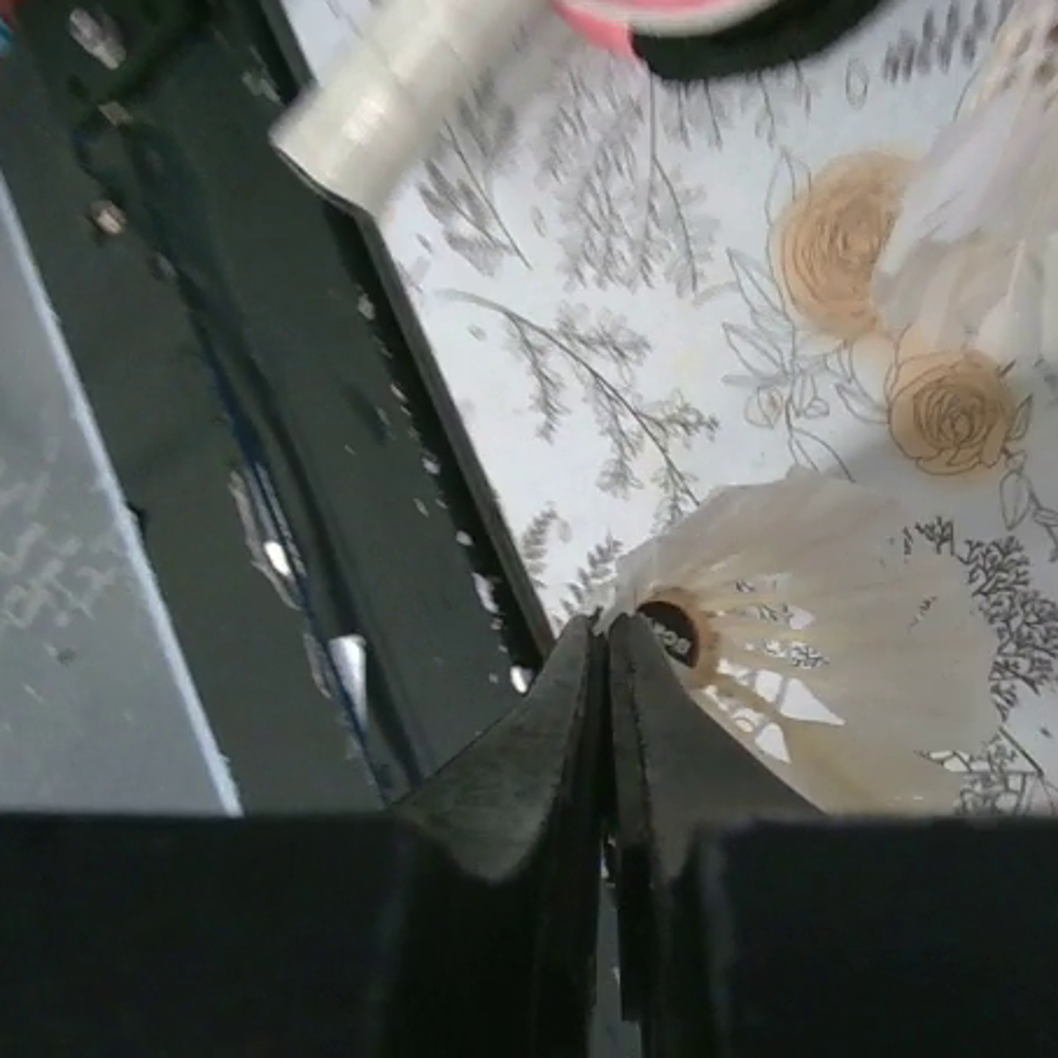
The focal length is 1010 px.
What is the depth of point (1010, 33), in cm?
18.1
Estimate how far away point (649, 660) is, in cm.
12.0
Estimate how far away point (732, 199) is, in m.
0.23
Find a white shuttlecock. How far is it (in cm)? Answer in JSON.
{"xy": [1040, 217], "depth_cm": 16.6}
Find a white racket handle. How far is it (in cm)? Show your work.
Position in the image: (355, 131)
Endpoints: (380, 6), (474, 82)
Span in pixels = √((474 - 380)² + (82 - 6)²) = 121 px
True span ≈ 2.5 cm
Distance from the camera = focal length · true span / span in pixels = 1010 · 2.5 / 121 = 20.9 cm
